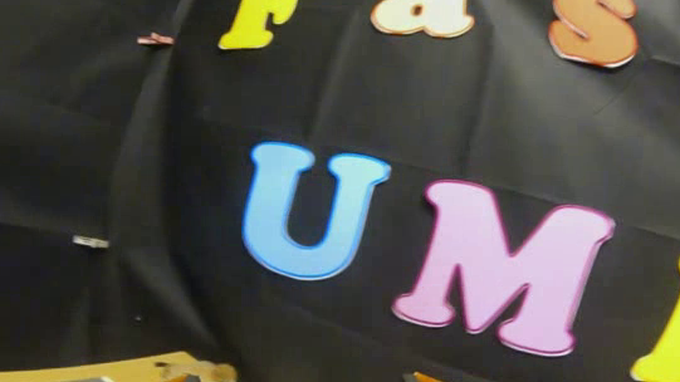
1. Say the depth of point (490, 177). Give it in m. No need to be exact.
0.75 metres
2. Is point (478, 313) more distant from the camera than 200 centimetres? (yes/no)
No
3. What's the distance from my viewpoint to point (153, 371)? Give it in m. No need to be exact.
0.82 metres
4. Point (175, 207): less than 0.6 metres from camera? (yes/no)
No
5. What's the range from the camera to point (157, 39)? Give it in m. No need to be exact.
1.23 metres
